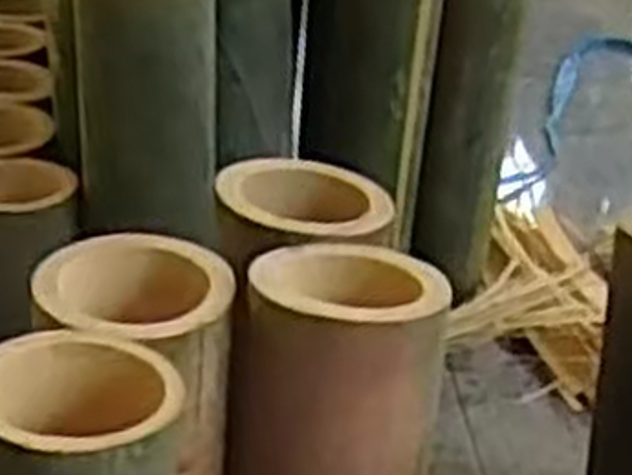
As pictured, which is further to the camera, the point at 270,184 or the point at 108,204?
the point at 108,204

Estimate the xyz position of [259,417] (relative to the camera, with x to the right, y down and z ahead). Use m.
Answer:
(-0.027, 0.085, 0.688)

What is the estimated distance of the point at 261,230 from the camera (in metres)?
0.711

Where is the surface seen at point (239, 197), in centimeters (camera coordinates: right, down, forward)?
(-3.9, -2.0, 73.7)

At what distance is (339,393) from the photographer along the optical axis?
0.646 metres

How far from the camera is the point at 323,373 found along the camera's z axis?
2.115ft

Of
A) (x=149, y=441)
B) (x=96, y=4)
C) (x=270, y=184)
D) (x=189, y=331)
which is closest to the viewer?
(x=149, y=441)

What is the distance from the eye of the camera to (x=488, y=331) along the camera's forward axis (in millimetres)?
1158

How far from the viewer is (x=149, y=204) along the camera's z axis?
984 mm

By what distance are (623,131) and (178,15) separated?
1.010m

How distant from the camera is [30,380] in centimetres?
58.7

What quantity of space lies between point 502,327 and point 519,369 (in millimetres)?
37

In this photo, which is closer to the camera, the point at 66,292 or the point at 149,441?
the point at 149,441

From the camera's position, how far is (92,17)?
946 millimetres

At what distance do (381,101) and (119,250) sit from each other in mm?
405

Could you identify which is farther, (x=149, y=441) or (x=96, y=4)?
(x=96, y=4)

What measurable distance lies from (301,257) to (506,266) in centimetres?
52.4

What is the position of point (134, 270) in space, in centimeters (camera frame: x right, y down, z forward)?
(-8.5, 1.6, 69.0)

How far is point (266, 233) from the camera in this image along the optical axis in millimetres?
710

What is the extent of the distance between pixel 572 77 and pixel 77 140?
2.819 ft

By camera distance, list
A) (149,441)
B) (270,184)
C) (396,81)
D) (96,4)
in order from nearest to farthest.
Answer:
1. (149,441)
2. (270,184)
3. (96,4)
4. (396,81)

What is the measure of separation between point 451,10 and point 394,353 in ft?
1.546

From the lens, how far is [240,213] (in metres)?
0.719
